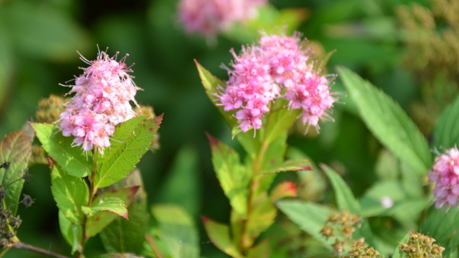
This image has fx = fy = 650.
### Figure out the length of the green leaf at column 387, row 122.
2.4 inches

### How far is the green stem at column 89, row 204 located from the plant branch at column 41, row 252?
1.0 inches

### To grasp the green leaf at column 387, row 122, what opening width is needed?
0.7 inches

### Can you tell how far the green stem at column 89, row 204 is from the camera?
9.1 inches

